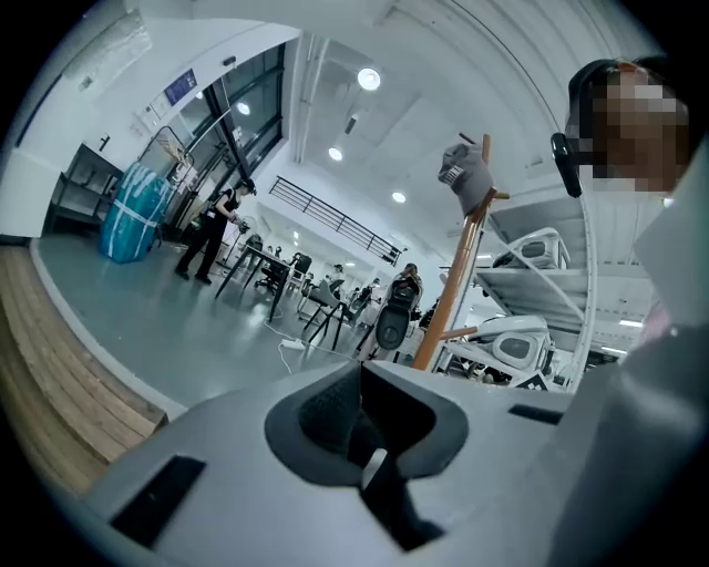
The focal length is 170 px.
The image puts the spot at (290, 234) at a depth of five hundred sixty-three centimetres.
Measured from the camera, the spot at (428, 336) is thirty-two centimetres away.
The estimated depth of the spot at (509, 268) from the camera is sixty-three centimetres.
The camera is separated from the spot at (411, 300) by one hundred sixty-six centimetres.
Relative to the camera, the spot at (299, 272) sits at a depth of four hundred twenty-eight centimetres.
Of the spot at (205, 323) and the spot at (387, 332), the more distant from the viewpoint is the spot at (387, 332).
Between the spot at (290, 234) and the spot at (428, 336), the distance is six hundred twelve centimetres.
